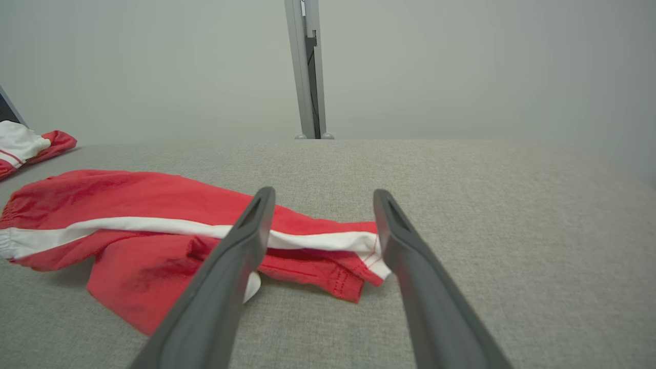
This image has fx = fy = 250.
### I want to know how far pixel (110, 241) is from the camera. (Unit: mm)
Close to 166 millimetres.

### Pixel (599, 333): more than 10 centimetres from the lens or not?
Yes.

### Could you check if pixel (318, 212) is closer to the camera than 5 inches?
No.

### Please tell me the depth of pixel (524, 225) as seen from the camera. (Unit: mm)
219 millimetres.

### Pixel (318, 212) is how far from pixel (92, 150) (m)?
Roughly 0.496 metres in a straight line.

